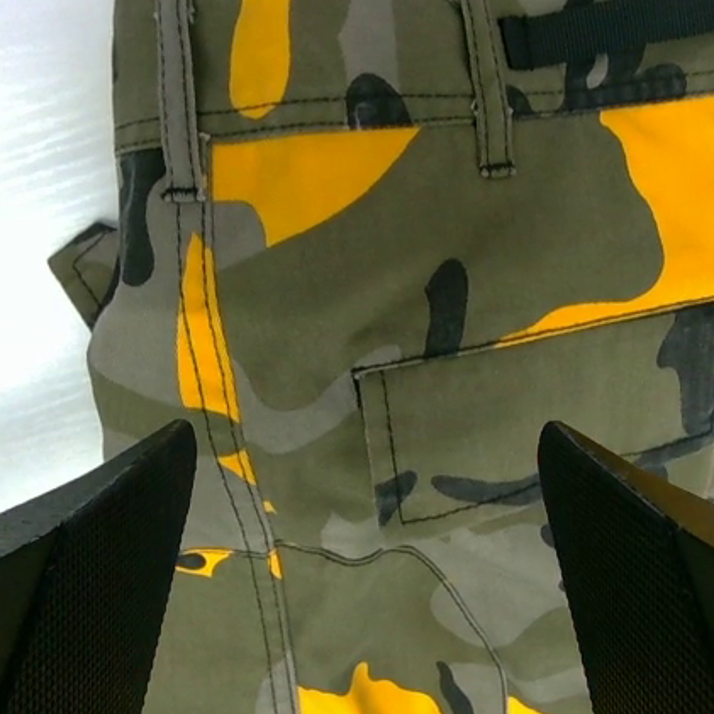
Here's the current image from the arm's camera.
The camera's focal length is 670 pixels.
[request] If the image were flipped top to bottom before planning, on which side, right or left, would the trousers @ (480, 289) appear?
[reply] Right.
[request] Would a gripper starting at the left edge of the image have less or more risk of hitting the trousers @ (480, 289) than one at the right edge?
[reply] Less.
